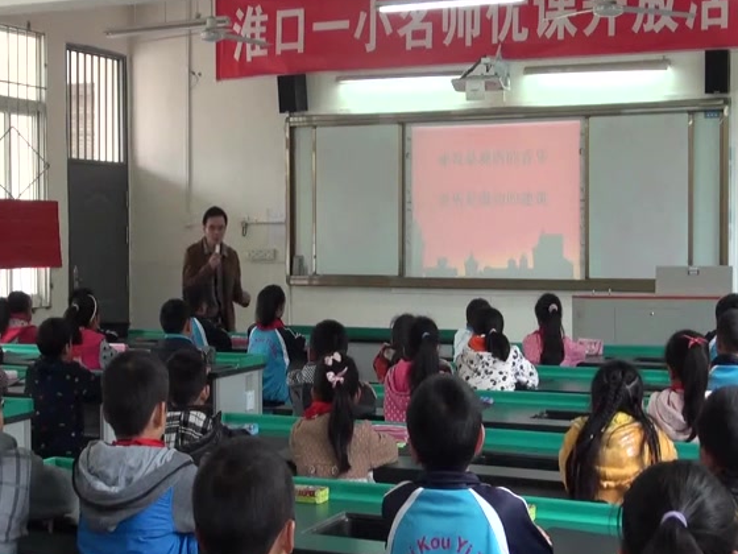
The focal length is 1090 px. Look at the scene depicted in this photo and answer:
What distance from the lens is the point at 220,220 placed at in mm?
7283

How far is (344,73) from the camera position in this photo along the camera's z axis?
9063 millimetres

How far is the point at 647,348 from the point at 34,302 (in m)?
5.19

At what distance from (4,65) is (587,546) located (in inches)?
298

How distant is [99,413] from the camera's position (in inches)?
204

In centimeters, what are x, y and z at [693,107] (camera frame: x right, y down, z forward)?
(239, -124, 799)

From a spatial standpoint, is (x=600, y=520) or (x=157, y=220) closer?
(x=600, y=520)

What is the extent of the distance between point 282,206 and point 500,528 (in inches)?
296

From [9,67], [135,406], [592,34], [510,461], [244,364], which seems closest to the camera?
[135,406]

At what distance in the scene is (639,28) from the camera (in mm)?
6650

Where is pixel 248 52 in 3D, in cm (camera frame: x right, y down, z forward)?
(-85, -158, 766)

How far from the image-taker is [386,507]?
7.06 ft

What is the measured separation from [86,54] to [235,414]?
6284 mm

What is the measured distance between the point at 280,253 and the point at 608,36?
12.1 feet

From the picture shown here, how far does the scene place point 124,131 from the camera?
9974mm

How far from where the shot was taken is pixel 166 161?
9.86 metres

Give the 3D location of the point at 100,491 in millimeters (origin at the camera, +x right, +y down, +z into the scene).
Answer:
(-558, 446, 2279)

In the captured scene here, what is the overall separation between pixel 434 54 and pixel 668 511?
6.17 metres

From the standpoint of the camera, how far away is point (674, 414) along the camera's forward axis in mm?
3556

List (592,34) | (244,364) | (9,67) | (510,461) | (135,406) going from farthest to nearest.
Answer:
(9,67) → (592,34) → (244,364) → (510,461) → (135,406)

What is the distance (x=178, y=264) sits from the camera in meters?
9.82

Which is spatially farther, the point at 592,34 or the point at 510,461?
the point at 592,34

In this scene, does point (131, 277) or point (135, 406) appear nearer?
point (135, 406)
